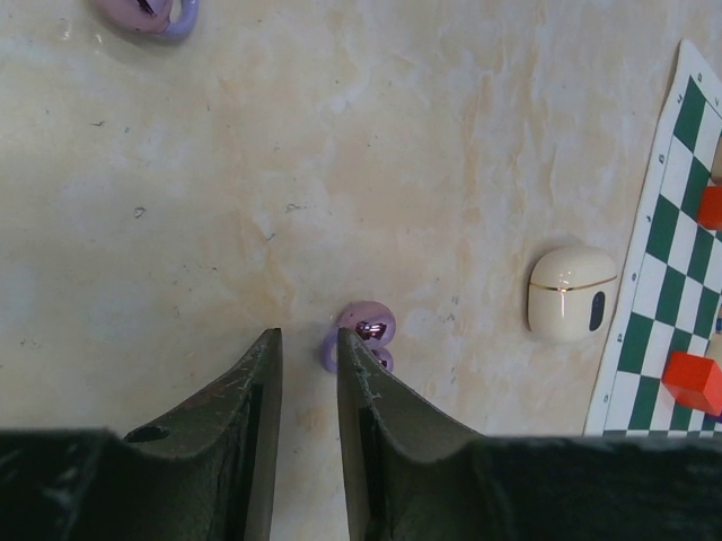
- I want the one farther from the camera, the point at [112, 80] or the point at [232, 245].
= point at [232, 245]
- I want the one farther from the camera, the point at [516, 487] or the point at [90, 85].
= point at [90, 85]
- From the camera, how far is the point at [612, 140] (millimeters)? Leave out the unit.
= 268
- Distance of the point at [10, 251] from the lens (millimeters)? Leave out the unit.
= 104
- Can you measure the point at [516, 487] to the point at [112, 80] (millimeters)? Leave out the unit.
= 122
- What distance separates the point at [661, 382] from the camera (millimeters)? Leave out the unit.
= 357
- Measure how far the point at [90, 85] and the point at [661, 382] are from each other. In millimeters, please. Leave out the unit.
= 389
